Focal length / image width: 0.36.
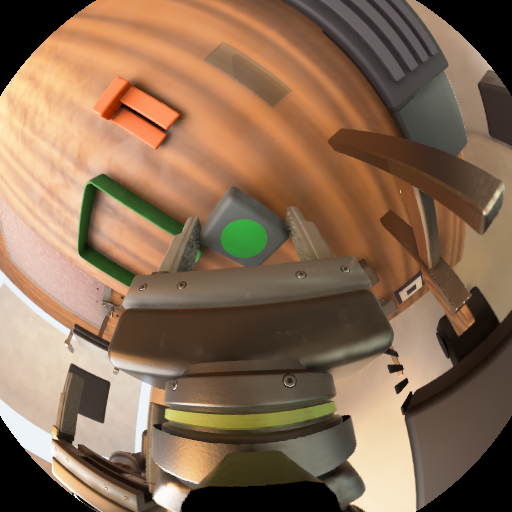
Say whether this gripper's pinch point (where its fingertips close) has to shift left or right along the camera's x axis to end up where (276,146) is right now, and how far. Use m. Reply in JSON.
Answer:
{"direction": "right", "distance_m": 0.030}

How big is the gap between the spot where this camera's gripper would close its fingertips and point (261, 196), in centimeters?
3.9

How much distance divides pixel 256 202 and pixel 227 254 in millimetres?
48

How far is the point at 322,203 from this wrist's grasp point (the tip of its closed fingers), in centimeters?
9.3

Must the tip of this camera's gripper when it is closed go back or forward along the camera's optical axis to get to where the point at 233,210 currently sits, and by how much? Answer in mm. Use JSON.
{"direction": "back", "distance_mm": 36}

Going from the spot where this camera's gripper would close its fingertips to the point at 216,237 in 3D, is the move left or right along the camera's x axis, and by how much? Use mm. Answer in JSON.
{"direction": "left", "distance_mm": 19}

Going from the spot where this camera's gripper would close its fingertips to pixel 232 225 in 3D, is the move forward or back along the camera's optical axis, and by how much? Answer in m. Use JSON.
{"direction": "back", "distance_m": 0.029}

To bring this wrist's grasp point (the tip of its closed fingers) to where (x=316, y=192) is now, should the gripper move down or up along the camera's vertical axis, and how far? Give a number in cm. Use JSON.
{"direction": "up", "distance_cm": 3.6}

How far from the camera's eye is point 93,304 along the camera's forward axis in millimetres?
1503

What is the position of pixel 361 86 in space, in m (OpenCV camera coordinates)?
(0.104, -0.167, 0.101)

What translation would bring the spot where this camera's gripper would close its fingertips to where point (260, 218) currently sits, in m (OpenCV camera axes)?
(0.015, 0.005, -0.030)

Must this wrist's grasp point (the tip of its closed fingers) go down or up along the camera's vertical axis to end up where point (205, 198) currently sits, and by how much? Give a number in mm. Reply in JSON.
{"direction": "up", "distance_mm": 27}

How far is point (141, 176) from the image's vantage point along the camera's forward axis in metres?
0.15

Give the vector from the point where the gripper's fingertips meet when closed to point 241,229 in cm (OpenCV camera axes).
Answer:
(0.1, 1.2, -2.6)

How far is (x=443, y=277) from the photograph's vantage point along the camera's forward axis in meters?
0.08

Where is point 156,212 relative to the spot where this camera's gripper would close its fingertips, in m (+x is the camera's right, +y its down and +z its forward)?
(-0.095, -0.015, 0.011)

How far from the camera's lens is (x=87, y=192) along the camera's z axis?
0.13m

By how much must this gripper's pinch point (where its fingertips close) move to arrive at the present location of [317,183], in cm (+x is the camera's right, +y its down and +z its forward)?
(7.6, -4.4, 1.2)

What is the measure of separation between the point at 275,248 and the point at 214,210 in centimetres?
5.8

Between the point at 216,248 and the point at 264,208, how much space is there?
0.05m
